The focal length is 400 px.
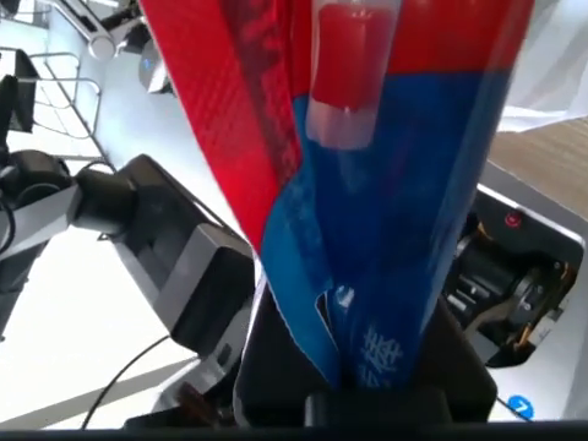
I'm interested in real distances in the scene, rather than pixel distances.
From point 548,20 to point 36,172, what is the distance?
54.8 centimetres

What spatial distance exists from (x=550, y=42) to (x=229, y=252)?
36.6 cm

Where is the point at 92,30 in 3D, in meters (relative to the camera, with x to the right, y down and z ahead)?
(-0.839, -0.795, 1.666)

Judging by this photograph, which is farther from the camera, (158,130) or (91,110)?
(91,110)

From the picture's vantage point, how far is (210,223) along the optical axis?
51.5cm

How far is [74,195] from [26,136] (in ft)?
9.04

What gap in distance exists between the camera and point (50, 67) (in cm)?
306.0

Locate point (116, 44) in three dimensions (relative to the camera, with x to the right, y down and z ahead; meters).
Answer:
(-0.797, -0.793, 1.802)

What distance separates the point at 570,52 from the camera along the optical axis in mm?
283

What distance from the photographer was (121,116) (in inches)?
100.61

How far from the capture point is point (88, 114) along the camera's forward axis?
2.93 m

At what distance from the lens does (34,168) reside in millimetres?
487

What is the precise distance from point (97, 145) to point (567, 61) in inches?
120.88

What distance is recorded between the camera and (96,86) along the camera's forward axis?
2827 millimetres

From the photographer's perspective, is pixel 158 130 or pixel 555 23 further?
pixel 158 130

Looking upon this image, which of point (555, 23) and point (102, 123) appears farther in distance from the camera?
point (102, 123)

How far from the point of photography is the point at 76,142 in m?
2.87
